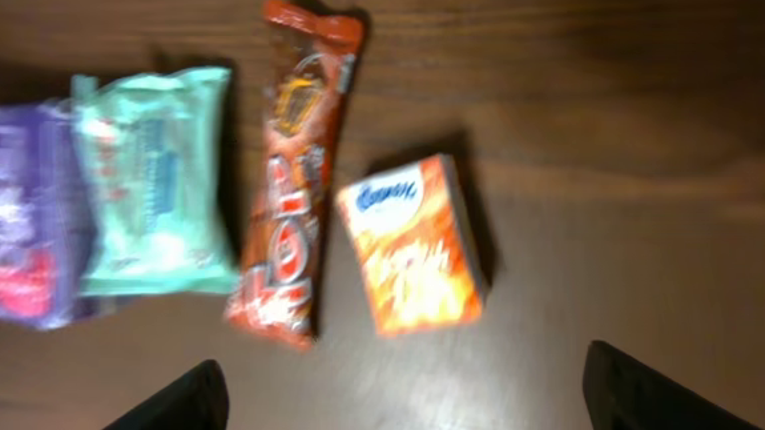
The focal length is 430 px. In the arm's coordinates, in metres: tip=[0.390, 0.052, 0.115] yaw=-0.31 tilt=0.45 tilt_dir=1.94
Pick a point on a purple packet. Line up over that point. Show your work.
Purple packet: at (31, 213)
Spot straight below the gripper: (457, 294)
Error right in the image ≈ -0.216 m
Error up in the image ≈ 0.032 m
Image right, in the arm's axes = (cos(yaw), sin(yaw)) = (cos(-0.31), sin(-0.31)) = (0.952, -0.305)
Image up, in the arm's axes = (-sin(yaw), cos(yaw)) = (0.305, 0.952)
Move = error right × image right + error up × image up = -0.216 × (0.952, -0.305) + 0.032 × (0.305, 0.952) = (-0.196, 0.096) m
Goal = tip + move = (0.390, 0.052) + (-0.196, 0.096) = (0.194, 0.148) m
Length of the move = √((-0.196)² + 0.096²) = 0.218 m
Lined up already (within 0.02 m)? 0.218 ≥ 0.02, so no
